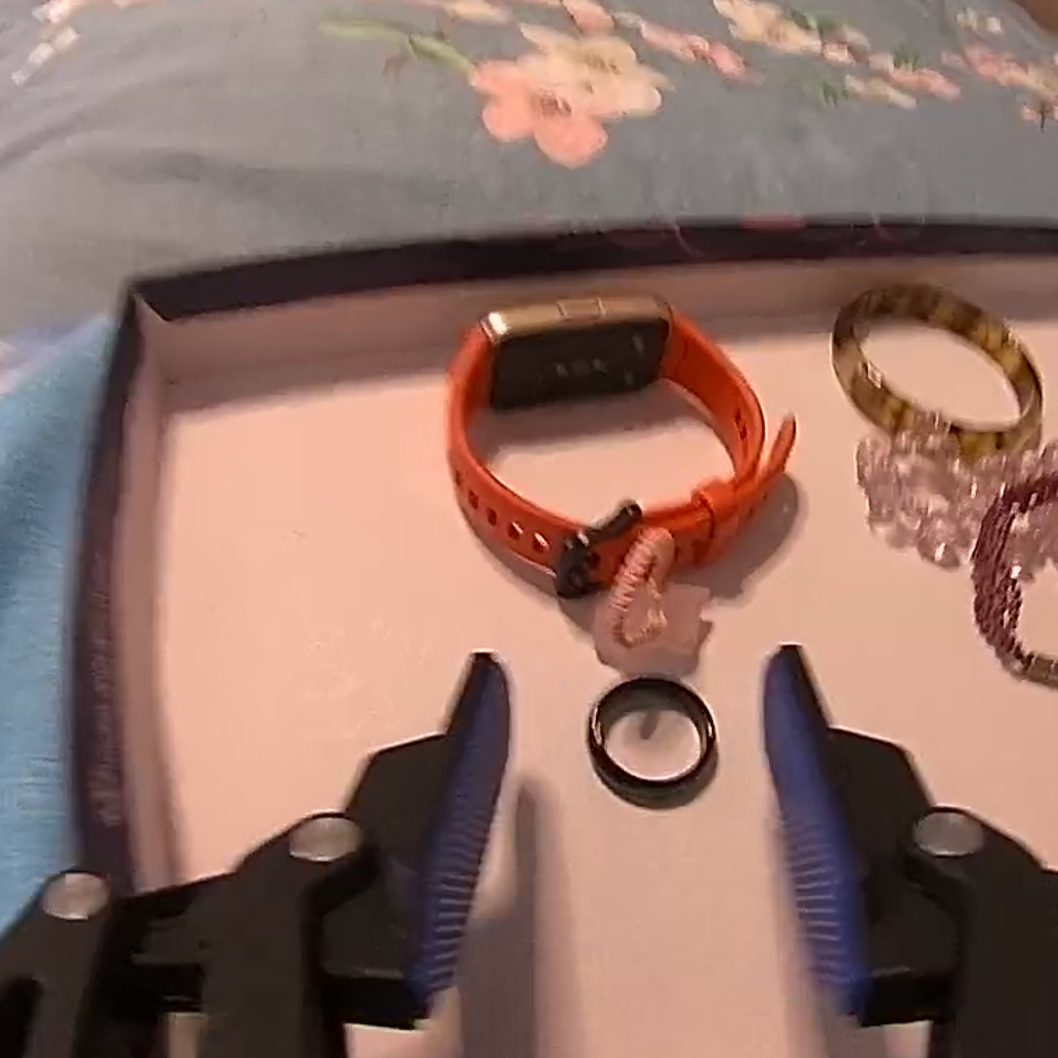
How wide should I open the fingers to get around the orange smartwatch?
67 mm

